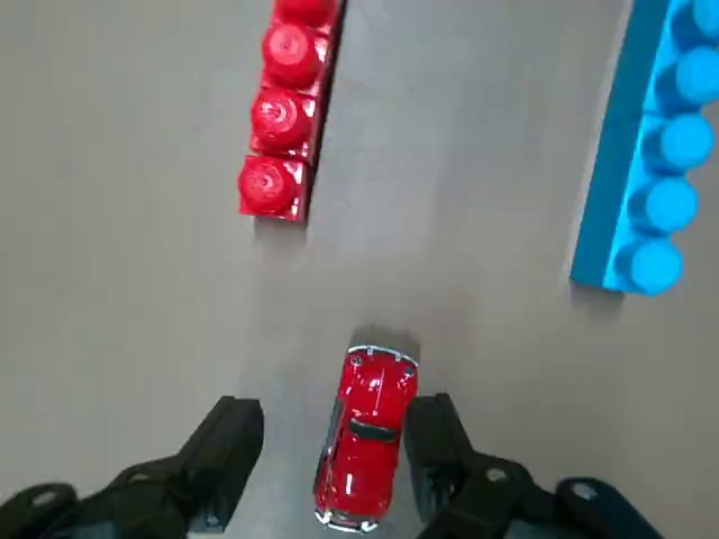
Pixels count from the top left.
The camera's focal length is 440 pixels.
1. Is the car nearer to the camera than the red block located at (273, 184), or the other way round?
the red block
